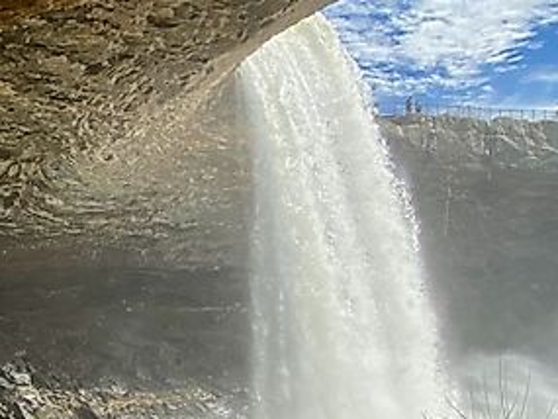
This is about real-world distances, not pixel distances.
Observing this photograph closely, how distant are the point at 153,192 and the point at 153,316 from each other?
6.46 meters

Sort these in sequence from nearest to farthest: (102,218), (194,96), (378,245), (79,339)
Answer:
(194,96)
(102,218)
(79,339)
(378,245)

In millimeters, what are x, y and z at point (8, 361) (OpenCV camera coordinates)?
(-4597, 2589, 13377)

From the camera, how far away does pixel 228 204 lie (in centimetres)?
1310

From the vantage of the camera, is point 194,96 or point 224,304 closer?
point 194,96

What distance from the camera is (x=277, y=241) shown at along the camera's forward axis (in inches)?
600

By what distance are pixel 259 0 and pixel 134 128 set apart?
2639 mm

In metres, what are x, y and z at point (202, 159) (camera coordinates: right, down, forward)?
(-1.03, -0.65, 10.95)

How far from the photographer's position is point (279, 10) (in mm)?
6526

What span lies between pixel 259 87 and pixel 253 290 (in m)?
6.32

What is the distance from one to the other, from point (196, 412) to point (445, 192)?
10055mm

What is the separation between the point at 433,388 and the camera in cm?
1760

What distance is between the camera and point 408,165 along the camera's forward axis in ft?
73.2

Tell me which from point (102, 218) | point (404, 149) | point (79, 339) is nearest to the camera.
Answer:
point (102, 218)

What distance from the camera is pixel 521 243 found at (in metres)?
24.8

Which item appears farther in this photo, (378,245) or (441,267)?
(441,267)

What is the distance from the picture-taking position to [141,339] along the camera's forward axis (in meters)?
16.6

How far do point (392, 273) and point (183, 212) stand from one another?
6575 mm

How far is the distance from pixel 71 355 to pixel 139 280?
1929mm

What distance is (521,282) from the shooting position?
24834 mm

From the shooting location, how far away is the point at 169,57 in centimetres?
675

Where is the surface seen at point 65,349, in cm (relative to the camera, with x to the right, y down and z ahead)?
(-391, 257, 1464)
